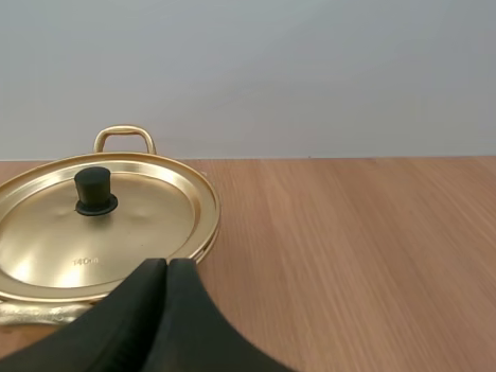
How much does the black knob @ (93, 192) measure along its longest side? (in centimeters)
Around 3.1 cm long.

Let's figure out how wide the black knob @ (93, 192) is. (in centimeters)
2.0 cm or so.

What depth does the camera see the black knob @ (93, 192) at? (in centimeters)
It's about 25.6 cm away.

